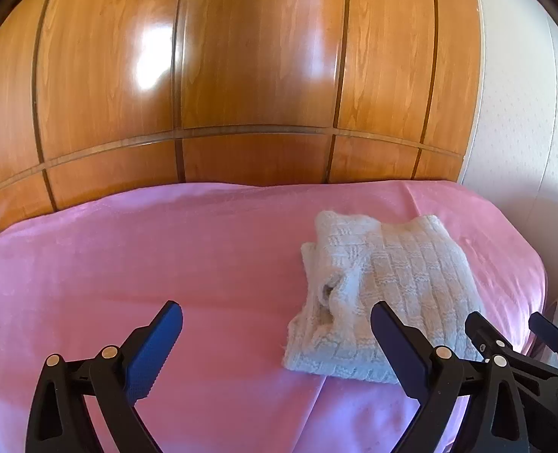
the spot at pixel x=159, y=94 vs the spot at pixel x=153, y=333 depth delta	0.322 m.
farther from camera (the spot at pixel x=377, y=118 vs the spot at pixel x=407, y=156)	The spot at pixel x=407, y=156.
farthest of the spot at pixel x=342, y=124 and the spot at pixel x=374, y=385	The spot at pixel x=342, y=124.
the spot at pixel x=102, y=292 depth value	0.238 m.
true distance the spot at pixel x=153, y=333 to the spot at pixel x=102, y=292	0.259 m.
